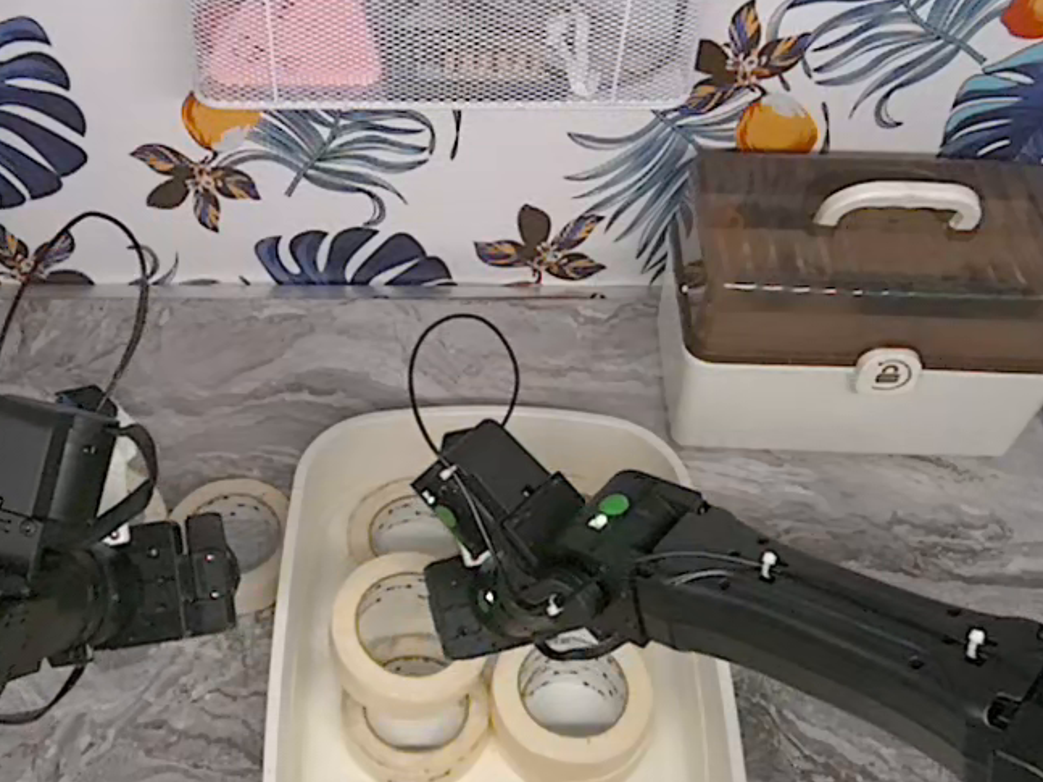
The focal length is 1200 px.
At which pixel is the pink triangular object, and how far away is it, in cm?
(305, 28), 88.6 cm
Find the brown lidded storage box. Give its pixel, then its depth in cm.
(884, 302), 93.7 cm
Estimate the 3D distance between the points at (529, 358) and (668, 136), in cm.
24.6
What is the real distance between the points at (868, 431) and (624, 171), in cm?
33.0
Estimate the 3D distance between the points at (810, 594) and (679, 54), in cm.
53.1
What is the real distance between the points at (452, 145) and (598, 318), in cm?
23.4
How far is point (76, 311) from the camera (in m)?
1.22
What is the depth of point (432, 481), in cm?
68.8
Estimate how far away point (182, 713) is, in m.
0.95
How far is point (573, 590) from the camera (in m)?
0.61
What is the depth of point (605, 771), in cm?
87.6
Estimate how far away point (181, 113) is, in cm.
110.3
